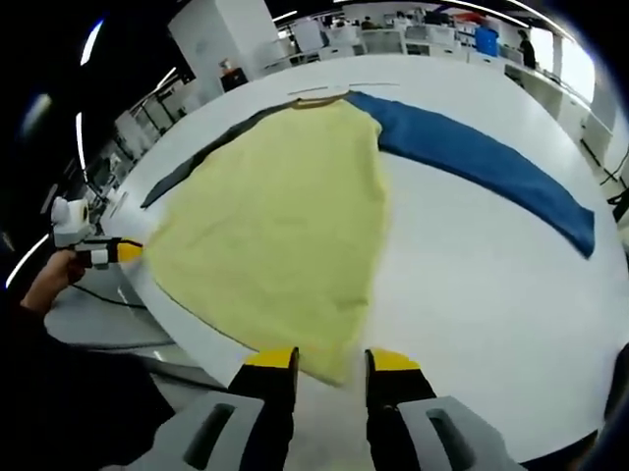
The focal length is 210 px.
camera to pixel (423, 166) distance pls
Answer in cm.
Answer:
18.0
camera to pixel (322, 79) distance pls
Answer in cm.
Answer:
42.7
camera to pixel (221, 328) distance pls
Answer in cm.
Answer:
15.8
